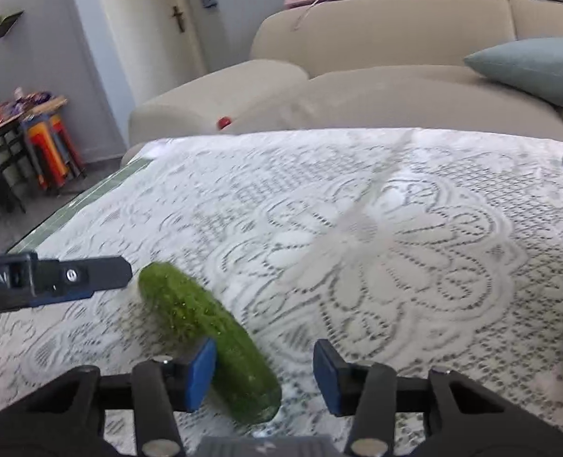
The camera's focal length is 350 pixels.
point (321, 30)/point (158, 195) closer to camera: Point (158, 195)
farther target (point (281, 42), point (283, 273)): Point (281, 42)
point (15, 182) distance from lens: 309 centimetres
